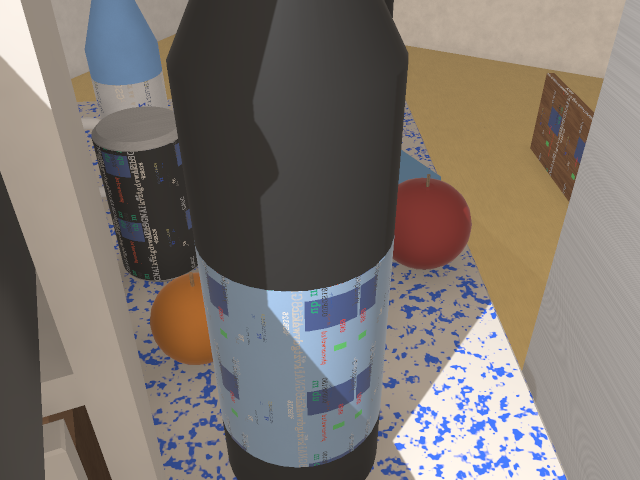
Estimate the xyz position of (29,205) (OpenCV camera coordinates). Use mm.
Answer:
(-66, -8, 138)

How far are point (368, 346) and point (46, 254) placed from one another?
6.26 inches

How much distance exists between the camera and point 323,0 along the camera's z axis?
186 millimetres

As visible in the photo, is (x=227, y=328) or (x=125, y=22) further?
(x=125, y=22)

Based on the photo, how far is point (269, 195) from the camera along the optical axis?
0.684 feet

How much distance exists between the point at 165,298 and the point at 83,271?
0.776ft

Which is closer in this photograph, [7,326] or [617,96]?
[7,326]

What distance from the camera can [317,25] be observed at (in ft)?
0.611

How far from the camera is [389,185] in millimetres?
231

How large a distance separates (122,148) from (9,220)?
0.235 meters

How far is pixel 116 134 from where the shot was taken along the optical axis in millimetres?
416

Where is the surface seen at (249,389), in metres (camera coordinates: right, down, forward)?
(-0.032, 0.068, 0.275)

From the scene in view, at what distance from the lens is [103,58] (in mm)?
493

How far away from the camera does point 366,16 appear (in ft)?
0.640

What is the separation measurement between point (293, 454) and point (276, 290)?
0.344 feet

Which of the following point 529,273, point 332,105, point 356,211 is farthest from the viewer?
point 529,273

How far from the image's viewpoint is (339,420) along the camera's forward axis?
0.287 m
